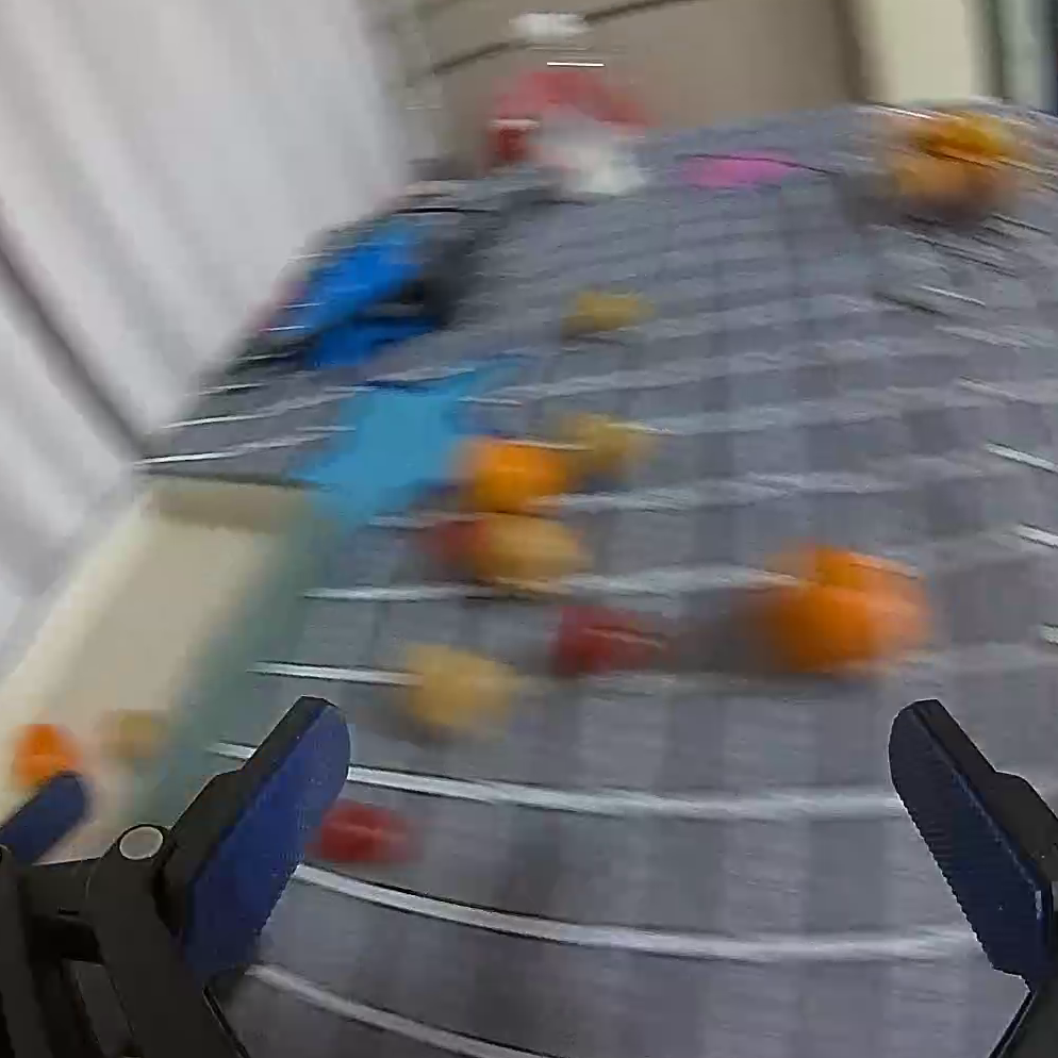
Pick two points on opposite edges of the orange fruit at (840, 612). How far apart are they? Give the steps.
Real size: about 3.3 cm
Endpoints: (840, 549), (840, 673)
Apparent size = 673 - 549 = 124 px
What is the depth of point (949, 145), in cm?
31.7
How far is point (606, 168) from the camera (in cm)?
47.8
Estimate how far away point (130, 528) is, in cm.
34.2
